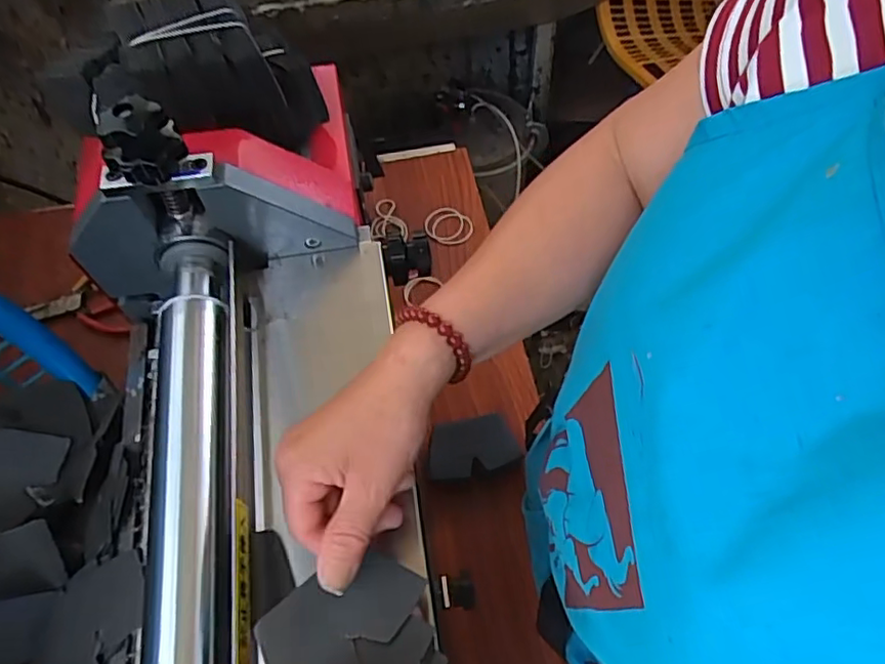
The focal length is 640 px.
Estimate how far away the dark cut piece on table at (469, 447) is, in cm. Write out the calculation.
Opposite edges: (426, 467), (522, 446)
Actual size ≈ 9.1 cm
Apparent size = √((522 - 426)² + (467 - 446)²) = 98 px
Distance = focal length × actual size / apparent size = 640 × 9.1 / 98 = 59.4 cm
